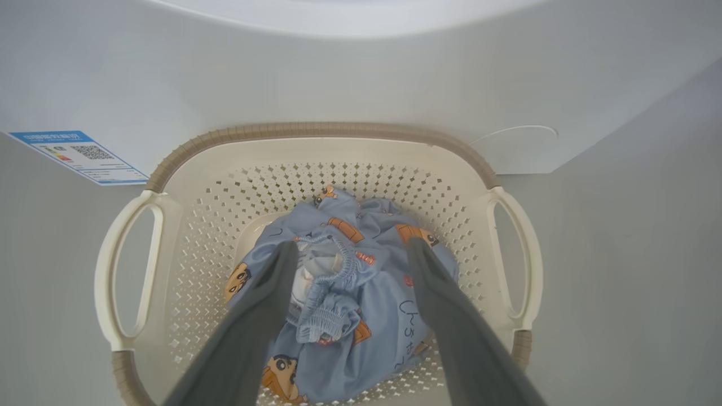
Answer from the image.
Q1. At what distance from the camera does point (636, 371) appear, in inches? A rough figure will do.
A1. 12

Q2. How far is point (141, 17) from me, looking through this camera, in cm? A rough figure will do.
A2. 14

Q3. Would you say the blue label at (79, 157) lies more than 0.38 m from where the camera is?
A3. No.

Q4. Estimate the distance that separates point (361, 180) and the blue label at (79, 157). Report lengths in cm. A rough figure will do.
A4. 26

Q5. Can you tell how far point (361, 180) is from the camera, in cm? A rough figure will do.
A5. 29

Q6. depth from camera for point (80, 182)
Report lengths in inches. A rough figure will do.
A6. 13

